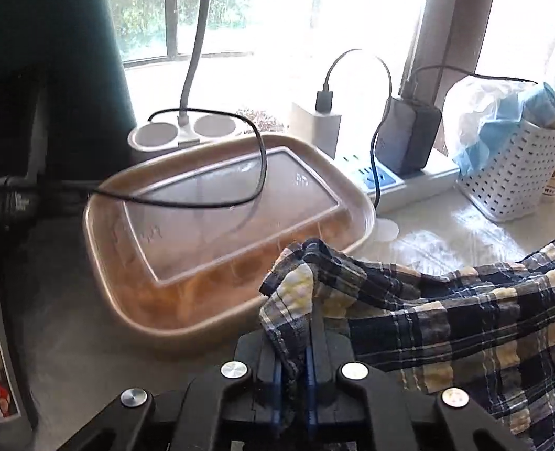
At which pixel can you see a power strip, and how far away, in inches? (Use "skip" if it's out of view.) (402, 183), 10.7 in
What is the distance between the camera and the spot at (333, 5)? 56.0 in
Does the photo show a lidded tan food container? yes
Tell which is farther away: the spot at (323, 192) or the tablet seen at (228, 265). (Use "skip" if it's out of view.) skip
